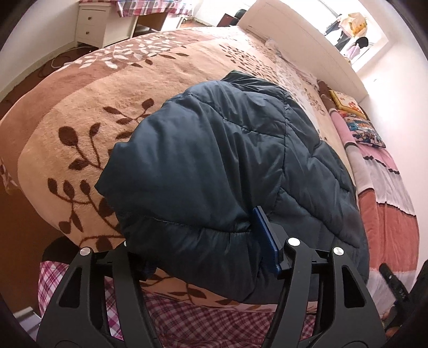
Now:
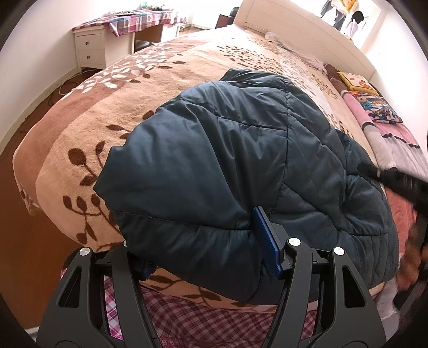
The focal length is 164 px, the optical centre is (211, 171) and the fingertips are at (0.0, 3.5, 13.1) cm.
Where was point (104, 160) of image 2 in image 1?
[99, 145]
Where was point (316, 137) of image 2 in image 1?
[308, 149]
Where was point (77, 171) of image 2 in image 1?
[67, 152]
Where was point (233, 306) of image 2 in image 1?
[216, 304]
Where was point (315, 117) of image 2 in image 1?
[308, 130]
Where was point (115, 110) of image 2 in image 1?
[114, 92]
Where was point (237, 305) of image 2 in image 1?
[222, 302]
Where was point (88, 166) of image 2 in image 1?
[79, 148]
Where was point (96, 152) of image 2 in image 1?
[89, 133]
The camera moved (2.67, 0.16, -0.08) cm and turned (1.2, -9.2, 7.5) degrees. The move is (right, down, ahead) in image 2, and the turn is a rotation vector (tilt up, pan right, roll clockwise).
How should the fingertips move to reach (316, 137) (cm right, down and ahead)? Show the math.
Same point in image 1: (308, 149)
Lens distortion: too large to triangulate
Estimated depth: about 17.3 cm
Right of the camera: about 13.3 cm
Down from the camera: about -4.3 cm
Offset = (right, down, depth) - fingertips = (13.3, -4.3, 17.3) - (0.0, 3.5, 13.1) = (13.3, -7.8, 4.2) cm
Between the fingers? no
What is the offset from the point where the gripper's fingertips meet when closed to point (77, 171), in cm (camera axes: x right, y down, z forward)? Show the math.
Same point in image 1: (67, 152)
Lens distortion: large, but it mostly cancels out here
Without the rotation = (67, 152) rotated by (-1.2, 9.2, -7.5) degrees = (107, 173)
Parallax in x = 107 - 77 = 30 px
Pixels from centre = 107 - 211 = -104 px
Depth = (focal length * move right - pixels from centre * move ahead) / parallax = (164 * 2.67 - (-104) * (-0.08)) / 30 = (437.88 - 8.32) / 30 = 429.56 / 30 = 14.3 cm
Right of the camera: about -15.6 cm
Down from the camera: about 0.0 cm
Offset = (right, down, depth) - fingertips = (-15.6, 0.0, 14.3) - (0.0, 3.5, 13.1) = (-15.6, -3.5, 1.2) cm
Between the fingers? no
